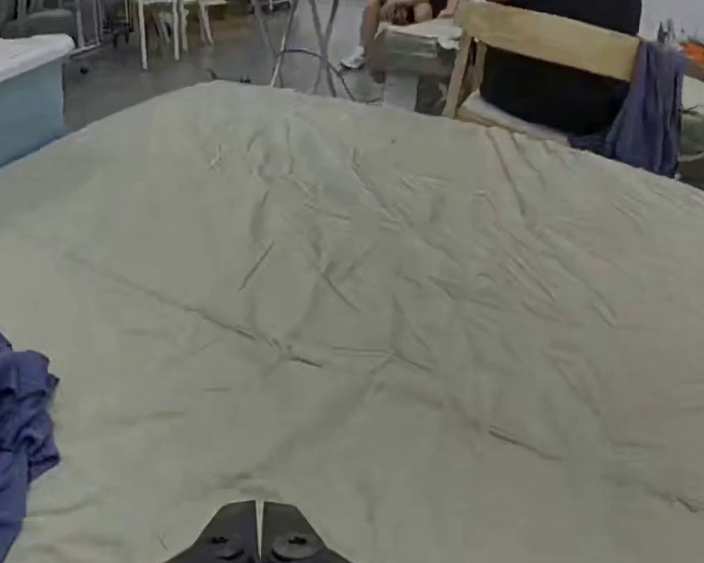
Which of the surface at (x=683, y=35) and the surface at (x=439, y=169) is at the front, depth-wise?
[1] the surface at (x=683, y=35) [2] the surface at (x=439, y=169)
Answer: [2] the surface at (x=439, y=169)
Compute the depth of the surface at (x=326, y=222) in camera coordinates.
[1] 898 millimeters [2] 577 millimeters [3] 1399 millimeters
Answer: [2] 577 millimeters
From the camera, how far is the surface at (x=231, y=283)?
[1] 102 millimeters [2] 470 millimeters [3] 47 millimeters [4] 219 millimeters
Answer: [2] 470 millimeters
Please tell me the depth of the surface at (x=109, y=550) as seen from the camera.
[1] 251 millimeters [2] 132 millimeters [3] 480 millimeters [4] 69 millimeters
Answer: [1] 251 millimeters
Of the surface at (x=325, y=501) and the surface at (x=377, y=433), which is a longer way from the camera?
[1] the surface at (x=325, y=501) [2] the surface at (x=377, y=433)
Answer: [2] the surface at (x=377, y=433)
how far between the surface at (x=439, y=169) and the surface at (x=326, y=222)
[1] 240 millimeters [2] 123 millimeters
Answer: [1] 240 millimeters
